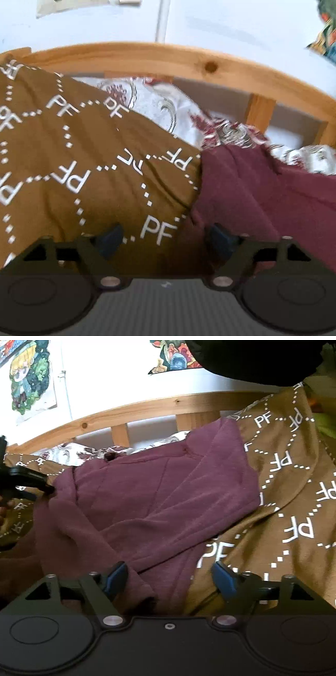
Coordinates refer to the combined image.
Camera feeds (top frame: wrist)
Q1. For this image, determine the depth of the maroon garment near column 281, row 196.
A1. About 214 mm from the camera.

Q2. Measured from the camera, is the wooden bed rail near column 164, row 58 farther than the spot at column 144, row 181?
A2. Yes

Q3. How long would a straight line from the wooden bed rail near column 164, row 58 to the maroon garment near column 281, row 196 be?
A3. Somewhere around 276 mm.

Q4. what is distance of the brown blanket near column 43, row 160 to the camera
A4. 166 mm, roughly.

Q5. The spot at column 263, row 91 vs the spot at column 19, row 250: is the first one nearer the camera?
A5. No

Q6. What's the z-distance of the spot at column 122, row 167 from the camera?
A6. Maybe 206 mm.

Q7. How far back from the lens is the spot at column 66, row 98?
A7. I'd estimate 196 mm.

